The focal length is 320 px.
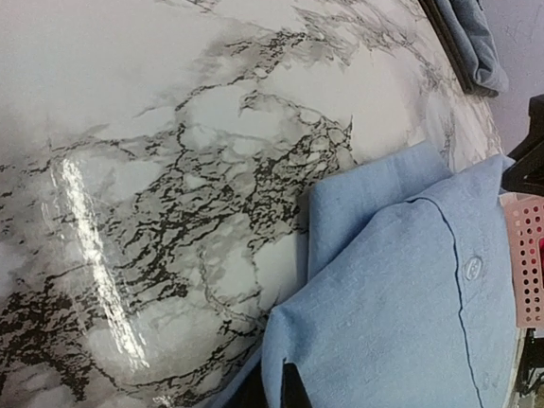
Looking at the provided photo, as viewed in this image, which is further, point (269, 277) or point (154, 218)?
point (269, 277)

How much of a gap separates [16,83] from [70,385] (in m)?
0.084

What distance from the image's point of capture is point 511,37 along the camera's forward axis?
51.0 centimetres

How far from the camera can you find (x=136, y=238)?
0.083 m

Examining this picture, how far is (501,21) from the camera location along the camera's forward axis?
0.513 m

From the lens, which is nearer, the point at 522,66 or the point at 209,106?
the point at 209,106

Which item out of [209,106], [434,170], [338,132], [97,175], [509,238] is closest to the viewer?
[97,175]

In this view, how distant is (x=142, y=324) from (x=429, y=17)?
0.509 meters

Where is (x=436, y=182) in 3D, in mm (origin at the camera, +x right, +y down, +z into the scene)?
(109, -15, 193)

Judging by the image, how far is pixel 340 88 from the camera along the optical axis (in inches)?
6.47

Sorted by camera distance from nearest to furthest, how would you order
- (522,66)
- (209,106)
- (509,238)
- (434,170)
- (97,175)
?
(97,175), (209,106), (434,170), (509,238), (522,66)

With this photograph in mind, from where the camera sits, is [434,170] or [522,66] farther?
[522,66]

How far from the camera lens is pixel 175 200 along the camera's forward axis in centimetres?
9.3

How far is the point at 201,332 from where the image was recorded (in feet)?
0.289

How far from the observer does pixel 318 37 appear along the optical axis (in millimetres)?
164

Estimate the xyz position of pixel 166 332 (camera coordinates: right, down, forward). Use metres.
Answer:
(-0.030, 0.036, 0.082)

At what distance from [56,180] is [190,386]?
70 mm

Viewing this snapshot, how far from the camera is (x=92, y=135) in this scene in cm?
8.0

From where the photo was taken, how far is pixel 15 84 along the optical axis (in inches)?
2.62

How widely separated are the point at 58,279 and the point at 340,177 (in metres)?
0.112

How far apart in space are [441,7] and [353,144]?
400 millimetres

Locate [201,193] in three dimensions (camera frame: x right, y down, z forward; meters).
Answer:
(-0.022, -0.003, 0.099)

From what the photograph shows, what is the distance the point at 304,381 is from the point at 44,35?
0.465 ft
